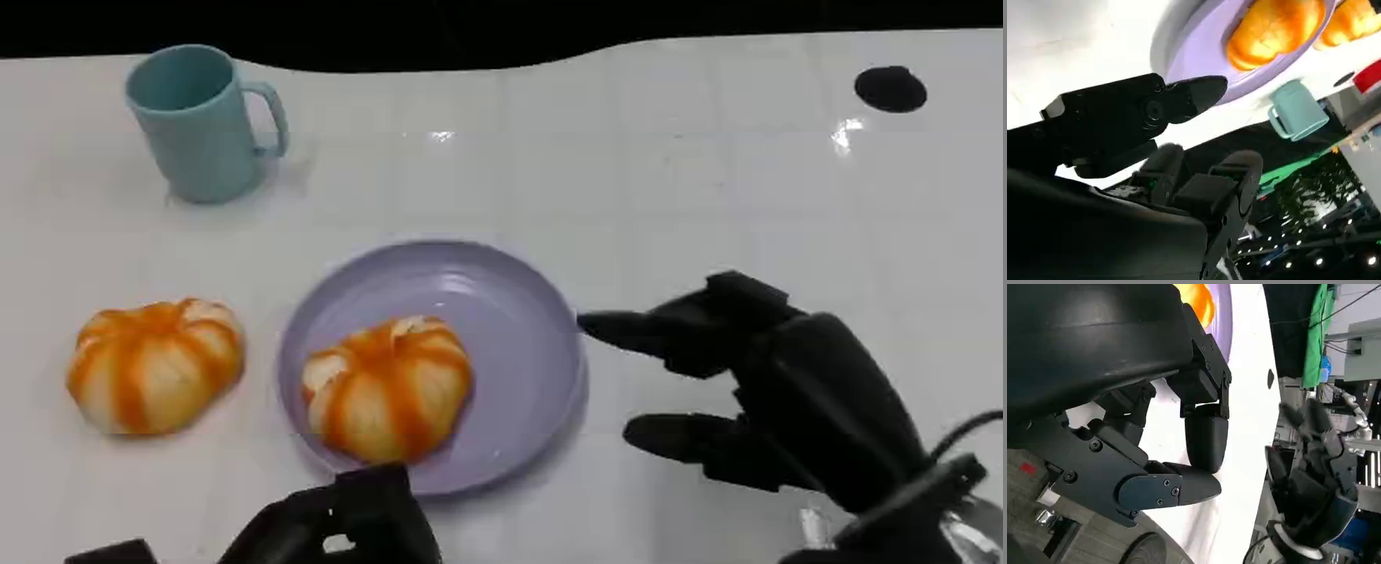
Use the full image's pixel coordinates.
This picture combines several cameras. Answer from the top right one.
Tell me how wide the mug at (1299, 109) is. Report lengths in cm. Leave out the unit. 9.2
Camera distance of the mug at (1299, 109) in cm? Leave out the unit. 47.7
